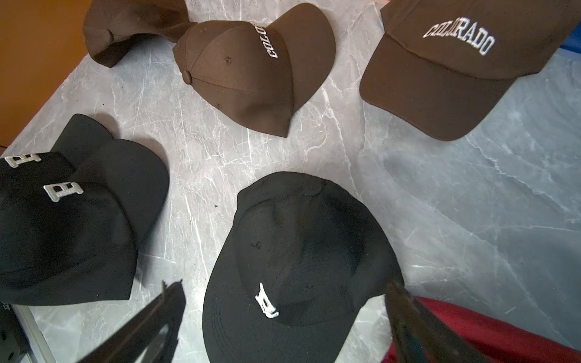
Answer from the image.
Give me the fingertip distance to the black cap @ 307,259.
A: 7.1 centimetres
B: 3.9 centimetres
A
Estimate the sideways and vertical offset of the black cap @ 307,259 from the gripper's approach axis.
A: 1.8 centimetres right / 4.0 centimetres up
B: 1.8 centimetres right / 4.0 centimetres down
B
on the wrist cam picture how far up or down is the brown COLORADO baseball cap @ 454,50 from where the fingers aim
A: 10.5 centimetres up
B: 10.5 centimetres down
A
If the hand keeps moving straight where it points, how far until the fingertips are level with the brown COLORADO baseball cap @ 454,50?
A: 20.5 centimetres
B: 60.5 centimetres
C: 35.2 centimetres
A
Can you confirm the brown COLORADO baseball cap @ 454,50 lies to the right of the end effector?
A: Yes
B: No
A
